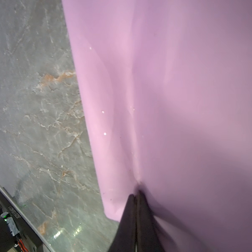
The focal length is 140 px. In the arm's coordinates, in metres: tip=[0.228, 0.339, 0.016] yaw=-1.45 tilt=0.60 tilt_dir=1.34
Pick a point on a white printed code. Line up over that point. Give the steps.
White printed code: pixel (14, 212)
Going straight down, the gripper lands at: (136, 198)
Gap right in the image: about -0.287 m
Gap up in the image: about -0.170 m
Image right, in the arm's axes = (cos(yaw), sin(yaw)) = (cos(-1.45), sin(-1.45)) = (0.121, -0.993)
Image up, in the arm's axes = (-sin(yaw), cos(yaw)) = (0.993, 0.121)
Move = gap right * image right + gap up * image up = -0.287 * (0.121, -0.993) + (-0.170) * (0.993, 0.121) = (-0.204, 0.264) m
Goal = tip + move = (0.228, 0.339) + (-0.204, 0.264) = (0.024, 0.603) m
Distance to move = sqrt((-0.204)^2 + 0.264^2) = 0.334 m
Lined up already (within 0.02 m)? 0.334 >= 0.02, so no
